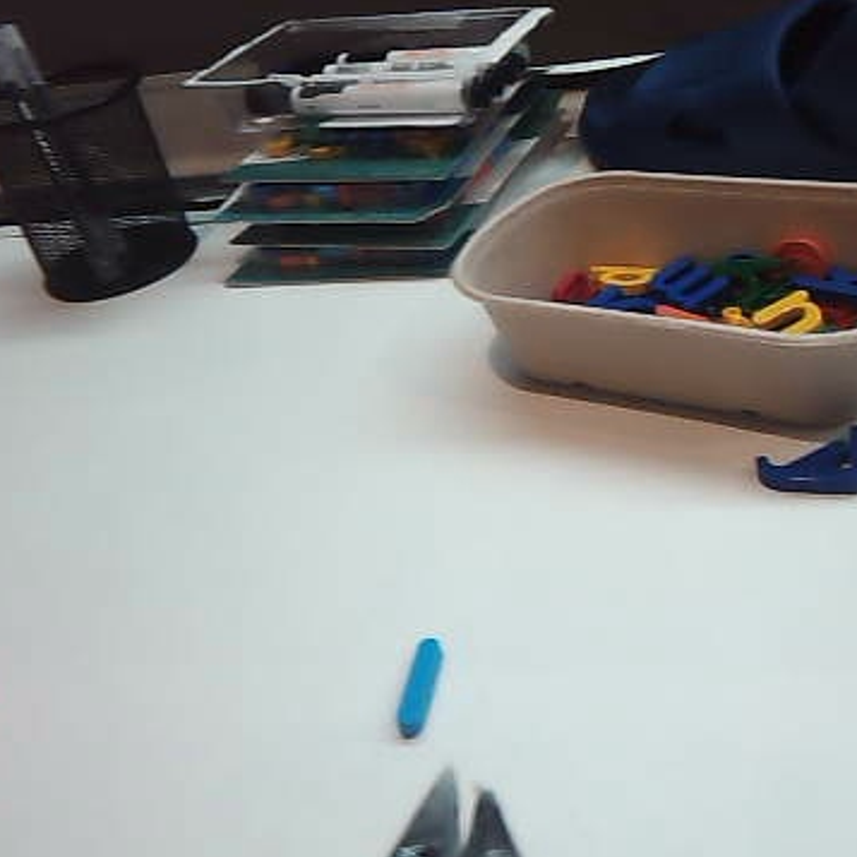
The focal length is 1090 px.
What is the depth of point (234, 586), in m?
0.375
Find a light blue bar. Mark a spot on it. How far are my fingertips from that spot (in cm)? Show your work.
Where the fingertips would meet: at (461, 817), depth ≈ 9.6 cm
Light blue bar: at (418, 687), depth ≈ 31.5 cm
Forward = object depth - fingertip depth = 31.5 - 9.6 = 21.9 cm
Right of the fingertips ≈ -3.3 cm
Down from the fingertips ≈ 4.8 cm
Distance = √(forward² + right² + down²) = √(21.9² + (-3.3)² + 4.8²) = 22.7 cm
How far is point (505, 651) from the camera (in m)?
0.329
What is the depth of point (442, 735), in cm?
30.7
